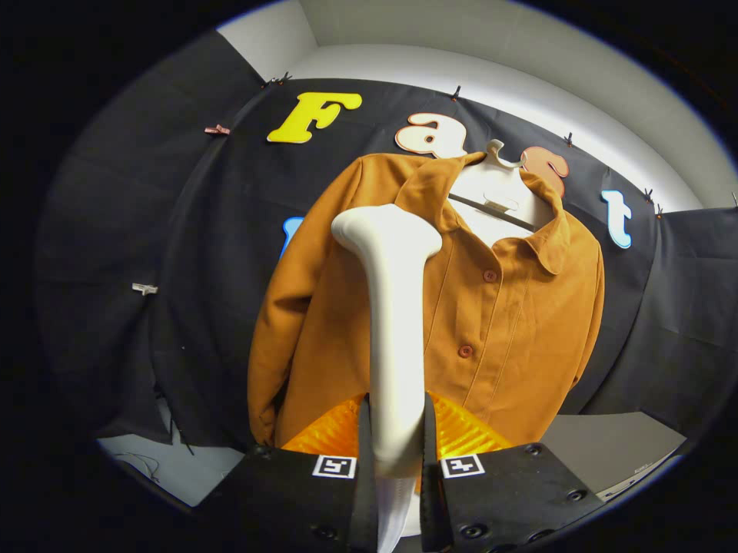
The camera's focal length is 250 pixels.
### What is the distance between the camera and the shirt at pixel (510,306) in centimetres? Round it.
~24 centimeters.

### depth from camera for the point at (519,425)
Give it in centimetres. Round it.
~22 centimeters.

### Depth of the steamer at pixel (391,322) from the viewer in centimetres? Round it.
~12 centimeters.

